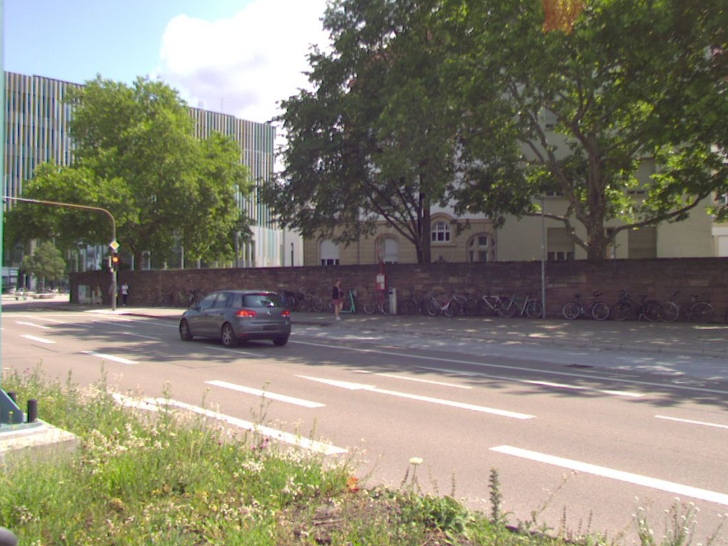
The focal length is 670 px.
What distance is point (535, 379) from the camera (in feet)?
39.1

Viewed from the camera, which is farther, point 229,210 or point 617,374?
point 229,210

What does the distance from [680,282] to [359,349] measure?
12.1 metres

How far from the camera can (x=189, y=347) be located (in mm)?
17929

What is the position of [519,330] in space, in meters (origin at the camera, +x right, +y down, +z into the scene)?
(5.00, 1.80, 21.61)

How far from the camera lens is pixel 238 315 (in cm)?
1667

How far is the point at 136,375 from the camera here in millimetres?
11784

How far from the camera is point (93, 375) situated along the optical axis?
11.5 m

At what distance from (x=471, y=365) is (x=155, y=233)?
40.6 meters

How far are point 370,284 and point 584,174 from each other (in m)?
11.0

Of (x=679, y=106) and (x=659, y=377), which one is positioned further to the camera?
(x=679, y=106)

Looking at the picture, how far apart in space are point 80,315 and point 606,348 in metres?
33.2

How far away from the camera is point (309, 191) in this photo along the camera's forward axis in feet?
97.4

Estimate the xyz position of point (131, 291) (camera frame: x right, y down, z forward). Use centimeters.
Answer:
(-1577, 118, 4494)

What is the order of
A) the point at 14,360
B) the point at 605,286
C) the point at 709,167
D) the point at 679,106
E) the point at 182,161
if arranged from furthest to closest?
the point at 182,161 > the point at 709,167 > the point at 605,286 > the point at 679,106 > the point at 14,360

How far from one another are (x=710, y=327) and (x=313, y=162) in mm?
15222

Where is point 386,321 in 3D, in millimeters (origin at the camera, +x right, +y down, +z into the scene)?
(882, 1901, 26820)

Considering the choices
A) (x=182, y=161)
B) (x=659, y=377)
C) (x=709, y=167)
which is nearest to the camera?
(x=659, y=377)

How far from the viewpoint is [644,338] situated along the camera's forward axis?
18.3 m

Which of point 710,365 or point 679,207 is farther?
point 679,207

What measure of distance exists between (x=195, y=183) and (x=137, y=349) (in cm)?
2756

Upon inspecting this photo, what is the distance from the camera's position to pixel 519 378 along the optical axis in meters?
12.1

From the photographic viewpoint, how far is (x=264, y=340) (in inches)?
648
